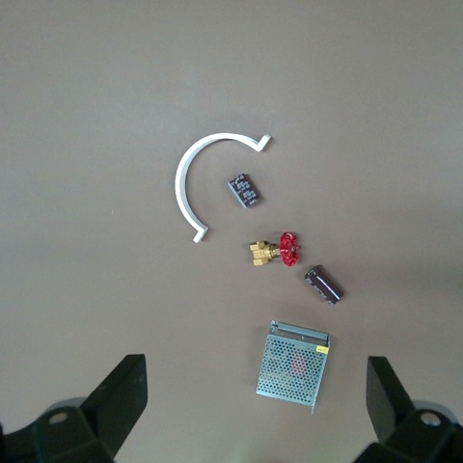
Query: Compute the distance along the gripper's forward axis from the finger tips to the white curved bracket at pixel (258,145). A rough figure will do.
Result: 16 in
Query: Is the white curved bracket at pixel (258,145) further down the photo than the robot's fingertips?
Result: no
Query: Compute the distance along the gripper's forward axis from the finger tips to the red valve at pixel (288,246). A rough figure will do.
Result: 15 in
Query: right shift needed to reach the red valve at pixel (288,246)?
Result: yes
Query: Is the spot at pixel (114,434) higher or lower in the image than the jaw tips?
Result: lower
